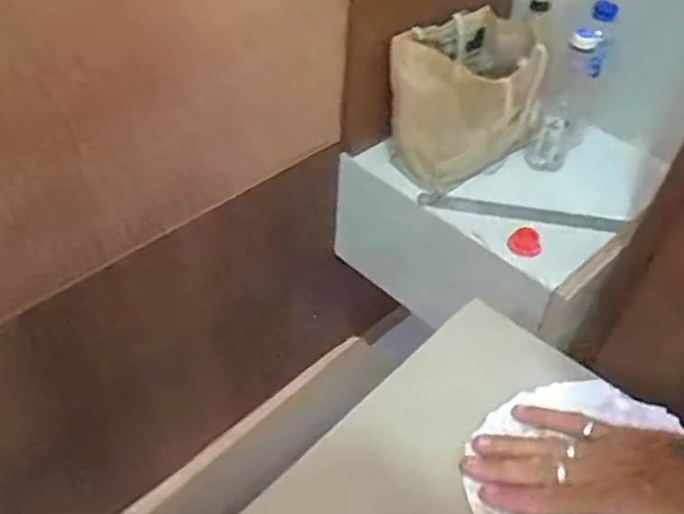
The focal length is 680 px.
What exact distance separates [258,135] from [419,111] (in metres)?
0.206

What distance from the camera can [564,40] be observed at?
971 mm

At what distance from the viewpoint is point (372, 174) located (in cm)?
97.5

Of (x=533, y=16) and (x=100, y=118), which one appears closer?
(x=100, y=118)

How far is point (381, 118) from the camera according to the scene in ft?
3.149

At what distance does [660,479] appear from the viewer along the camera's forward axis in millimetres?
433

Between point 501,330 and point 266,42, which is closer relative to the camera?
point 501,330

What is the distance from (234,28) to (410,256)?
433mm

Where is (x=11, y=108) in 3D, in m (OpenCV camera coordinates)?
(-0.296, -0.133, 0.612)

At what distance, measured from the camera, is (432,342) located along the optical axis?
553 mm

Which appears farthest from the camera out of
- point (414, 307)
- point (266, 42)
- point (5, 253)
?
point (414, 307)

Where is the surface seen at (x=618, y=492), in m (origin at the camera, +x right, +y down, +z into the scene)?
(0.175, 0.149, 0.432)

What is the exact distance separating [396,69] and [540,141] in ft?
0.783

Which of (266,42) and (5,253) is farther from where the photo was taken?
(266,42)

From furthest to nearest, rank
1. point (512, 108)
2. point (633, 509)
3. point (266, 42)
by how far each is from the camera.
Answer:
point (512, 108) → point (266, 42) → point (633, 509)

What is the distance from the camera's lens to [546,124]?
3.014 ft

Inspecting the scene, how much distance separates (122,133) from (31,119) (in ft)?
0.337

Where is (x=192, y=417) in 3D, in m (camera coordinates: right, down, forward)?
(-0.243, 0.261, 1.108)

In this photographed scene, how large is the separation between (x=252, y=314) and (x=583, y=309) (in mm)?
499

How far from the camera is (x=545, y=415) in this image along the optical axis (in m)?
0.495

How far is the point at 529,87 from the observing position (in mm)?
895

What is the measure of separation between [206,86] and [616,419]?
541mm

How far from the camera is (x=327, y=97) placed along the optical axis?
89.3cm
